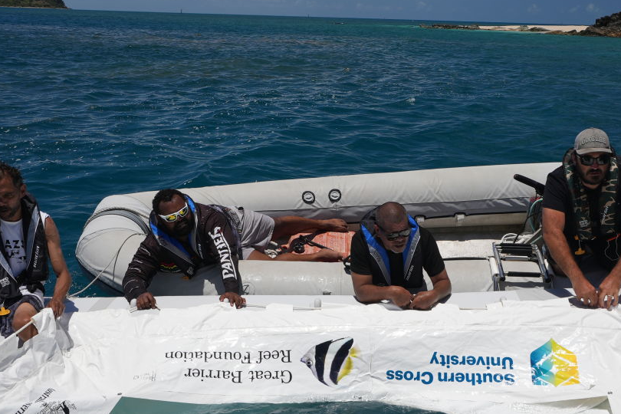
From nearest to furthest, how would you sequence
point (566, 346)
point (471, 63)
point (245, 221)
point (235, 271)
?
1. point (566, 346)
2. point (235, 271)
3. point (245, 221)
4. point (471, 63)

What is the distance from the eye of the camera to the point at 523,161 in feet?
29.9

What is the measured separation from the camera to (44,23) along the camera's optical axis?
5360 cm

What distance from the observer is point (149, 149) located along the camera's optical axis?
9811mm

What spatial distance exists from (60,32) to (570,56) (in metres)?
34.5

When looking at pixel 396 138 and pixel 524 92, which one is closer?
pixel 396 138

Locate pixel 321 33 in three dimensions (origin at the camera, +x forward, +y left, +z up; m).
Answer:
(56.87, -1.23, 18.11)

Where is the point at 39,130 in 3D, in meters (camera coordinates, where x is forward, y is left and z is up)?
(10.70, 5.18, 1.46)

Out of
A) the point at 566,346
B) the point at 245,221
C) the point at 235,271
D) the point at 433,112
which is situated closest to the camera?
the point at 566,346

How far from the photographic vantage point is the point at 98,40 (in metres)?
33.7

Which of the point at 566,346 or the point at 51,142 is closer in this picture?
the point at 566,346

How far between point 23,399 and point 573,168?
331 centimetres

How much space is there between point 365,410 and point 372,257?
89 cm

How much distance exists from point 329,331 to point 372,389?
41 centimetres

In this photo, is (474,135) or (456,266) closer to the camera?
(456,266)

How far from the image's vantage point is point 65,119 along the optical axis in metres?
11.8

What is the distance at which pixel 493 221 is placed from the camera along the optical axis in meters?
5.02

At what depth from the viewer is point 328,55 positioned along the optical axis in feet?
93.4

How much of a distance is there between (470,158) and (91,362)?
7.57m

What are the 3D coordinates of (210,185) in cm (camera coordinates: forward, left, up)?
(826, 149, 33)

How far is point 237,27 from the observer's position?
64615 mm

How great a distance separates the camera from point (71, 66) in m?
20.0

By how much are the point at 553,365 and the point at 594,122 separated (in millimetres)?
11039
